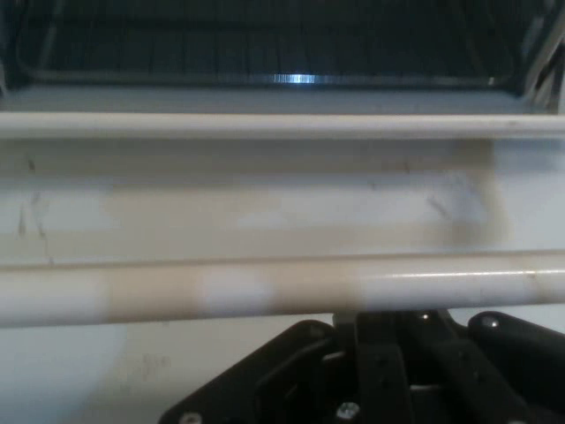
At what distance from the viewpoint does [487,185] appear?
429 mm

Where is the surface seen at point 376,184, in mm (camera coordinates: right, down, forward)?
(74, -22, 423)

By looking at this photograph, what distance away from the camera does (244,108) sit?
457mm

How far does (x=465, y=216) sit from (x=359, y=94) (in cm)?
14.7

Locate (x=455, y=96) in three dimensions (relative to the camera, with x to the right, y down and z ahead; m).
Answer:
(0.155, -0.104, 0.486)

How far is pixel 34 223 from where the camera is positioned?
0.38m

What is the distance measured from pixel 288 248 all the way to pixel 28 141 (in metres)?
0.22

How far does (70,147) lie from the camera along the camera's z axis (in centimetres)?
41.6

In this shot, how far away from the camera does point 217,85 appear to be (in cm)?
47.0

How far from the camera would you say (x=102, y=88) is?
1.493 ft

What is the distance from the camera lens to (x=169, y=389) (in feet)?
1.04

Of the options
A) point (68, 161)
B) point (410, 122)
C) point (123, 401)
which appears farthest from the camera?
point (68, 161)

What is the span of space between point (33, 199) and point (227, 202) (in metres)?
0.14

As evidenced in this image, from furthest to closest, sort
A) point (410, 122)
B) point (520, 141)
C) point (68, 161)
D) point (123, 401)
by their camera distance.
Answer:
1. point (520, 141)
2. point (68, 161)
3. point (410, 122)
4. point (123, 401)

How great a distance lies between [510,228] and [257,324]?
207 millimetres

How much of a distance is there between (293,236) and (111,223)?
0.429 feet

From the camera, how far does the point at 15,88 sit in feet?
1.47

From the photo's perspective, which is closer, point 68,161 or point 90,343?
point 90,343

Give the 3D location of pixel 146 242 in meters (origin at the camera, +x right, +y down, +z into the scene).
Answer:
(-0.096, 0.022, 0.376)

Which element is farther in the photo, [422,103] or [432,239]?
[422,103]

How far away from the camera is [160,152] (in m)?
0.42

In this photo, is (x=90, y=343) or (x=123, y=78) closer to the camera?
(x=90, y=343)

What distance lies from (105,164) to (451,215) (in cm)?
26.8
